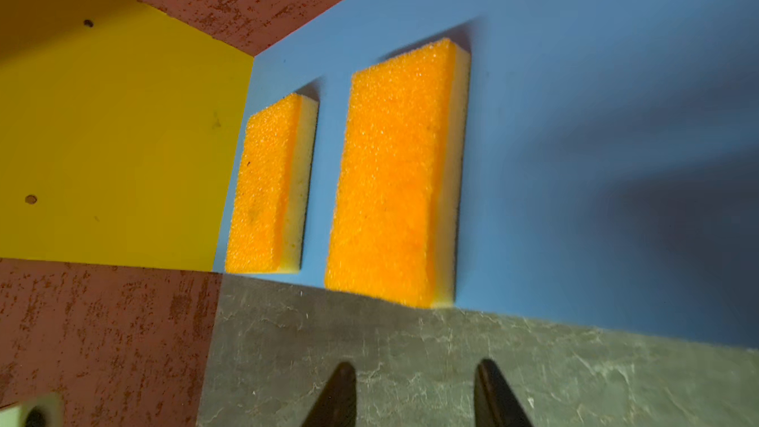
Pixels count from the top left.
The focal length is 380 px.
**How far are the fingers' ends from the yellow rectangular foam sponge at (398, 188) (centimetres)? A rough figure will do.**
Right now, the yellow rectangular foam sponge at (398, 188) is 9 cm from the gripper tips.

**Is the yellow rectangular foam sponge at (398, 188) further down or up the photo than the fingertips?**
In the photo, the yellow rectangular foam sponge at (398, 188) appears further up.

